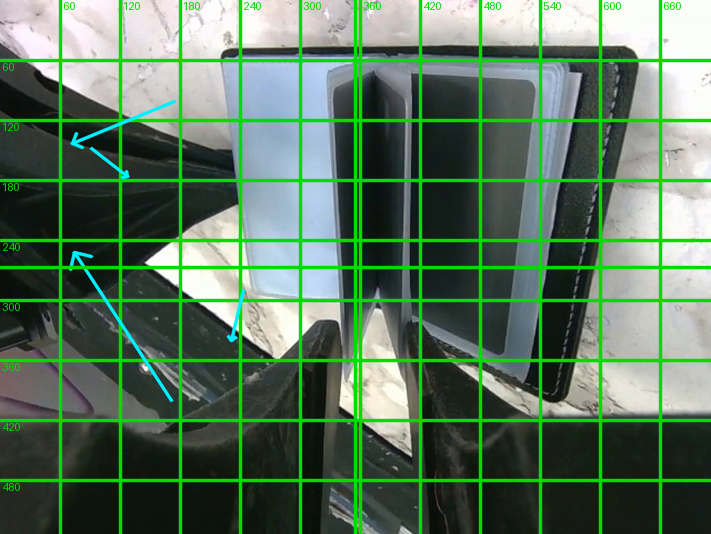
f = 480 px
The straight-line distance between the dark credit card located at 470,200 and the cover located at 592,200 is 37 millimetres.
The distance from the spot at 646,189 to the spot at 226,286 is 204 millimetres.
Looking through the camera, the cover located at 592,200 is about 136 millimetres away.
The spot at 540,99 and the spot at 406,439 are 170 millimetres apart.
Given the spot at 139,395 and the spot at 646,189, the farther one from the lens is the spot at 139,395.
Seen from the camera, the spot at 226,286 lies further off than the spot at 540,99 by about 135 millimetres.
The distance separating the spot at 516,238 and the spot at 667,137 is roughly 51 millimetres.
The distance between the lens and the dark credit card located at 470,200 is 155 millimetres.
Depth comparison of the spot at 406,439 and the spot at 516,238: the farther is the spot at 406,439.
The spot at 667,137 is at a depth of 130 millimetres.
